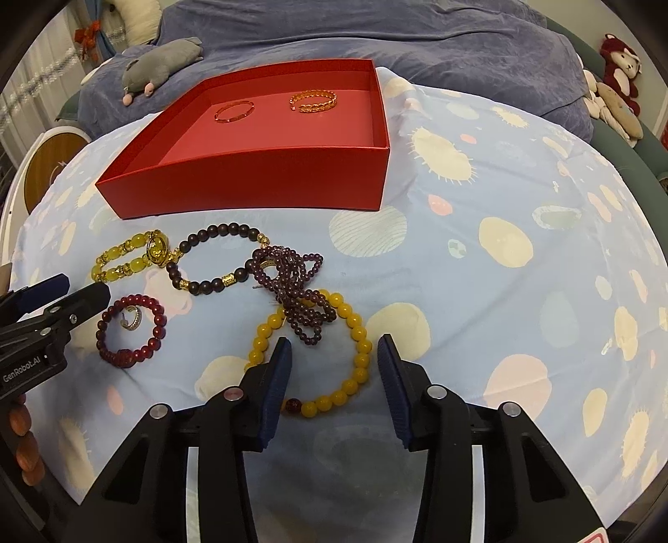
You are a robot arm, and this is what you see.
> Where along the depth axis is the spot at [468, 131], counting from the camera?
23.1 cm
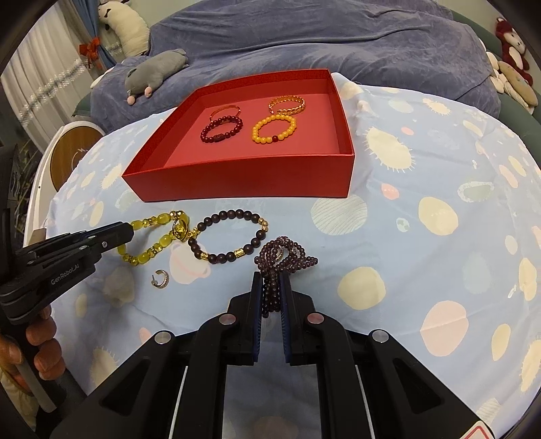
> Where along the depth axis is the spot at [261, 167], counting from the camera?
16.2 cm
